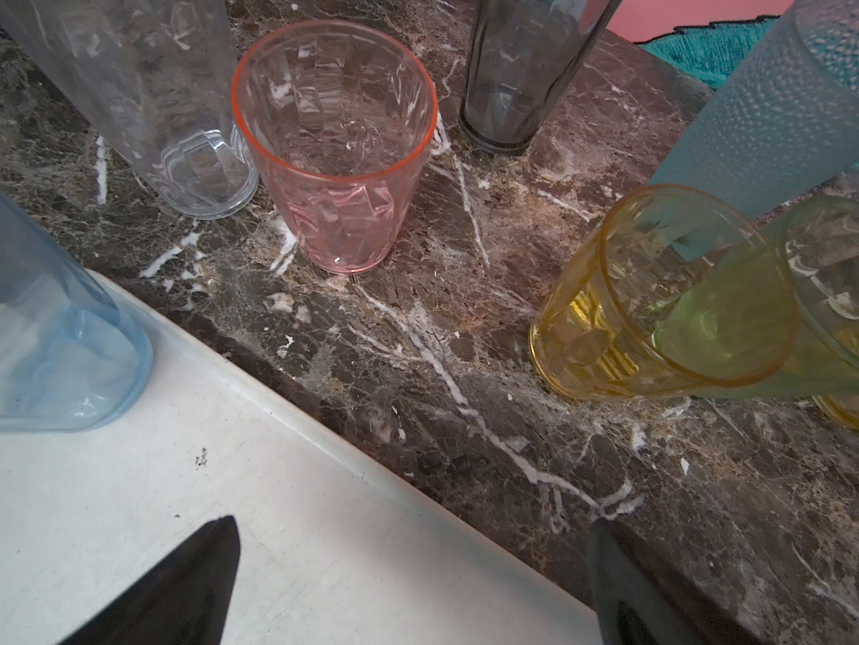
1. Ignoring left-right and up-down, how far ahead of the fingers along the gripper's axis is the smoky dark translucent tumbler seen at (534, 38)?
0.187 metres
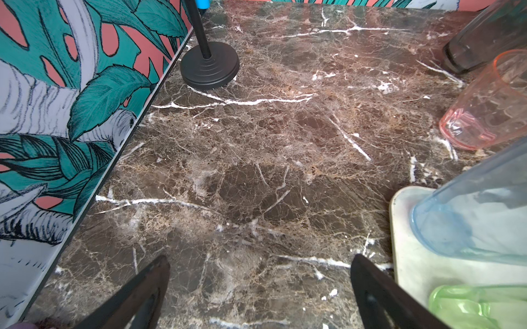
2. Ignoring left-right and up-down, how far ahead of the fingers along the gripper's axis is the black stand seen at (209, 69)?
0.310 metres
